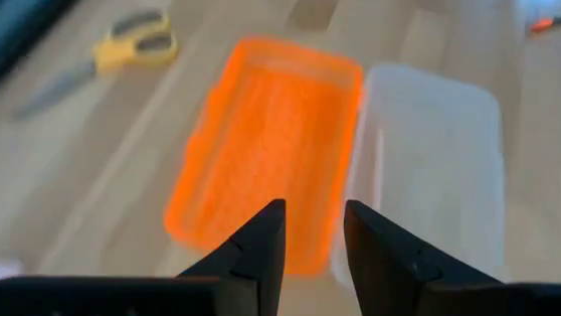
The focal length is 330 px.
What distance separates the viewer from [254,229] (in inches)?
3.16

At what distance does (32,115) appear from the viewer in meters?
0.333

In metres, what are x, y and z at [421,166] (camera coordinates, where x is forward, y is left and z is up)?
(0.323, -0.142, -0.009)

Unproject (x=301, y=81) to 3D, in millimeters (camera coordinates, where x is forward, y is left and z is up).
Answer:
(356, -23, 84)

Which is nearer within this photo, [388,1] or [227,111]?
[227,111]

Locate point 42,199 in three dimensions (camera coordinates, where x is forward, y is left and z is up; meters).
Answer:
(0.298, 0.217, -0.038)

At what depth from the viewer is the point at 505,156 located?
332 millimetres

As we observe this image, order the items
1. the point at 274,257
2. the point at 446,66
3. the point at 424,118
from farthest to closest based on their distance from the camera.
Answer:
1. the point at 446,66
2. the point at 424,118
3. the point at 274,257

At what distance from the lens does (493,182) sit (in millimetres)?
319

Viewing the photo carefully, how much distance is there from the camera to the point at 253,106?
0.340 meters

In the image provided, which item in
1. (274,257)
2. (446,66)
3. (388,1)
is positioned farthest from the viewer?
(388,1)

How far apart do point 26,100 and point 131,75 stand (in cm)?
10.7

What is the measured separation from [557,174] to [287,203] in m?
0.282

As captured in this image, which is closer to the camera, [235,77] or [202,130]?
[202,130]

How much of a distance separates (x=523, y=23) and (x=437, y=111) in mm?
198

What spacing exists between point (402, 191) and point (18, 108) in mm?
396

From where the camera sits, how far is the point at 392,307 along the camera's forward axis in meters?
0.068

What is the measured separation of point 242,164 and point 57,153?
0.180 m

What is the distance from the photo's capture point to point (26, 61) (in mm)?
358

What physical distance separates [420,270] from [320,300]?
0.762 feet

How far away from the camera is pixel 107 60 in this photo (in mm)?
357

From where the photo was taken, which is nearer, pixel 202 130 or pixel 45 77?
pixel 202 130

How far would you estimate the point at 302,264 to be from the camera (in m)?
0.279
